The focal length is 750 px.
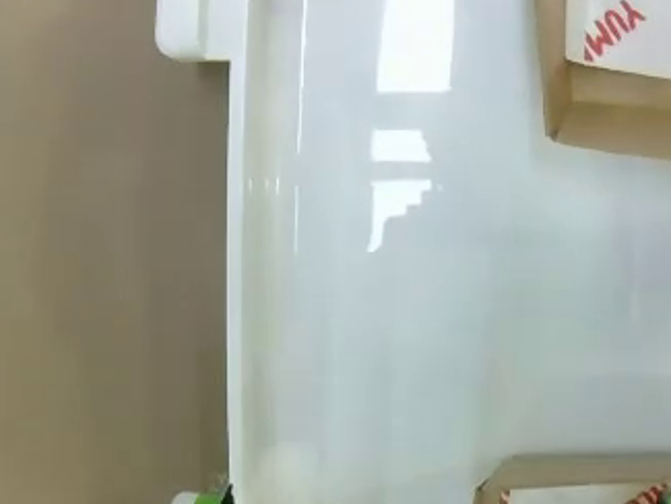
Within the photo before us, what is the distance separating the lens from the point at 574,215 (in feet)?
0.535

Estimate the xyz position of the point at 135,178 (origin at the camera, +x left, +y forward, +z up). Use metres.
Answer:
(0.050, 0.183, 0.019)

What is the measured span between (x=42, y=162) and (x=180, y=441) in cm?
8.3

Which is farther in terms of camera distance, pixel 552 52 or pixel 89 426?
pixel 89 426

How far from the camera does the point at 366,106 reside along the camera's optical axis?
0.165 meters

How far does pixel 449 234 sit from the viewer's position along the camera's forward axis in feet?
0.551

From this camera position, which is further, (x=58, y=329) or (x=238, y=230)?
(x=58, y=329)

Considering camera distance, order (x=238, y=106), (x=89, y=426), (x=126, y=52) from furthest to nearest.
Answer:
(x=89, y=426) > (x=126, y=52) > (x=238, y=106)

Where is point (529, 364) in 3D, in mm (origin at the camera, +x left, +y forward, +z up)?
(-45, 170, -26)

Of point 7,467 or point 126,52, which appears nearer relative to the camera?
point 126,52

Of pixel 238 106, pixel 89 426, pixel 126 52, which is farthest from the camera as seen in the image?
pixel 89 426

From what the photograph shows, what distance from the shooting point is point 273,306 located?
0.173m

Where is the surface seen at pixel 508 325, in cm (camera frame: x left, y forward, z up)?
(-4.0, 16.9, -1.7)

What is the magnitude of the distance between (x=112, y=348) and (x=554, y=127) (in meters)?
0.125

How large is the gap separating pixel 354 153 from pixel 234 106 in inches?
1.20

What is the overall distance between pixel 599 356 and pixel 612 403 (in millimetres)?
13

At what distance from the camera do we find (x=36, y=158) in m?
0.186

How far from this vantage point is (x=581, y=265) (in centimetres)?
16.5

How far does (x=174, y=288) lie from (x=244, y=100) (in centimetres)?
5.8

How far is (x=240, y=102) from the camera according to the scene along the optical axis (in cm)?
15.1

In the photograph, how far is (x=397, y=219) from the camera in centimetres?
16.9

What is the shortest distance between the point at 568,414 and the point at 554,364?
0.53 inches

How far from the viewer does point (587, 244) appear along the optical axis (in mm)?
164
